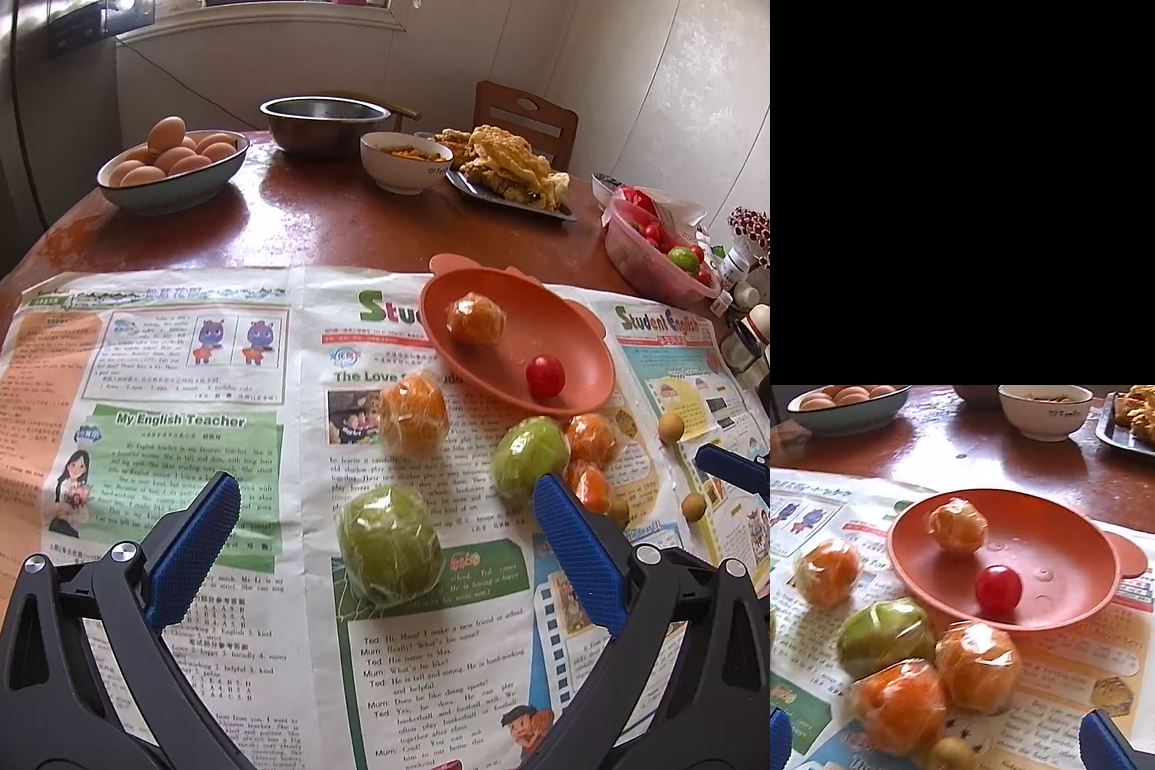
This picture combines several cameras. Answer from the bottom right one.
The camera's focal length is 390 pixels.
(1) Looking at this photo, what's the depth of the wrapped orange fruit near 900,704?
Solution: 15.8 cm
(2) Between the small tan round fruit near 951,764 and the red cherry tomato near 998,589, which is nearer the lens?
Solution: The small tan round fruit
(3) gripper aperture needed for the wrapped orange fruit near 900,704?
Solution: 3.8 cm
